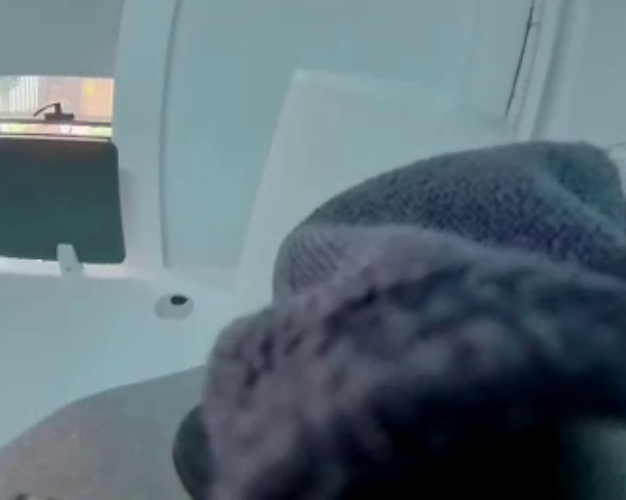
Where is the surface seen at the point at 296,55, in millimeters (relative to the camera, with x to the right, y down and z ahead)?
(-51, -417, 532)

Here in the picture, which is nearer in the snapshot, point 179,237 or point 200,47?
point 200,47

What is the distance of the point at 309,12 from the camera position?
48.6 centimetres

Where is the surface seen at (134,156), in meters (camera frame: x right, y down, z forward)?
(-0.357, -0.169, 0.510)

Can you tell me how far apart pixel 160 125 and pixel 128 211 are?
18.9 cm

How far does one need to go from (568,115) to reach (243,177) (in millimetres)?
1137

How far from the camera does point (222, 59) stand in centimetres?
49.5

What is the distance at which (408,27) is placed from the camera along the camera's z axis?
21.84 inches

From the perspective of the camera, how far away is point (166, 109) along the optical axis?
19.98 inches

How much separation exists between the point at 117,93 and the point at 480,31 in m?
0.960

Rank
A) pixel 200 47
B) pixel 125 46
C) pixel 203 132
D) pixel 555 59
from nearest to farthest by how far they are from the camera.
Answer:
pixel 125 46, pixel 200 47, pixel 203 132, pixel 555 59

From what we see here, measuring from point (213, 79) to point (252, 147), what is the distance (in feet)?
0.551

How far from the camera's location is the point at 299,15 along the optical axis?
1.597ft

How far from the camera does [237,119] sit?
1.873 feet

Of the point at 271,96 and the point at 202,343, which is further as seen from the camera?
the point at 271,96

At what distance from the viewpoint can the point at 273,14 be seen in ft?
1.548

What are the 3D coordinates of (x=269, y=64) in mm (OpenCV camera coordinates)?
(-106, -387, 529)

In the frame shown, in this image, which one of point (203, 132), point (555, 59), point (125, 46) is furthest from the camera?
point (555, 59)

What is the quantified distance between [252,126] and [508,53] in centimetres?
87.7

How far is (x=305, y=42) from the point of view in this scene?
52.2 cm

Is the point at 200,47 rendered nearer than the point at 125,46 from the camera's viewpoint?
No

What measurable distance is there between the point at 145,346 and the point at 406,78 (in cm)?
81.4

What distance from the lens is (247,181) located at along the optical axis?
649 millimetres
